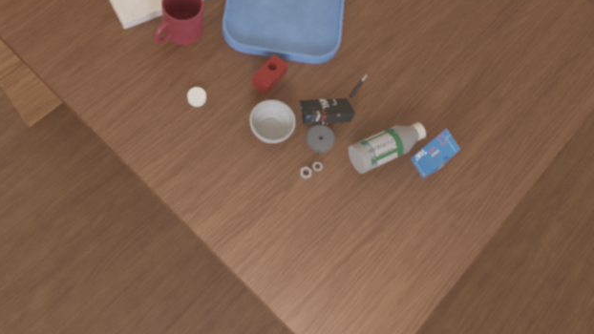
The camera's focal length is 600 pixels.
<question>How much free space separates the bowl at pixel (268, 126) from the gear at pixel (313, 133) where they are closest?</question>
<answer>Approx. 31 millimeters</answer>
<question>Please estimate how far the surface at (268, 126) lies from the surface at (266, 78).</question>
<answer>Approx. 88 millimeters</answer>
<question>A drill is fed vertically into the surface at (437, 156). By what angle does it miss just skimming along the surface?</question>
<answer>Approx. 17 degrees</answer>
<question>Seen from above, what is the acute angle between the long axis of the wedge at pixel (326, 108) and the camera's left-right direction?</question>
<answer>Approx. 7 degrees</answer>
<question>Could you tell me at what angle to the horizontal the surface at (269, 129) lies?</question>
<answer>Approx. 0 degrees</answer>
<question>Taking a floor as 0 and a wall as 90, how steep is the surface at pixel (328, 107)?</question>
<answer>Approx. 39 degrees</answer>
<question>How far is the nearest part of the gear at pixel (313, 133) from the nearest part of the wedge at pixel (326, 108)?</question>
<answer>Approx. 5 millimeters</answer>
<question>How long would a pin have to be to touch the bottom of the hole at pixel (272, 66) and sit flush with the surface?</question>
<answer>Approx. 11 millimeters</answer>
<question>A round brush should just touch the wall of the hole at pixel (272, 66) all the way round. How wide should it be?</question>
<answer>Approx. 17 millimeters</answer>
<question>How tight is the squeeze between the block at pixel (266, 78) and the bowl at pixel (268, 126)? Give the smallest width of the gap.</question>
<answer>Approx. 28 millimeters</answer>
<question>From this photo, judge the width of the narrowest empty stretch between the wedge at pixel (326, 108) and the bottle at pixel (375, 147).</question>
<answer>Approx. 49 millimeters</answer>
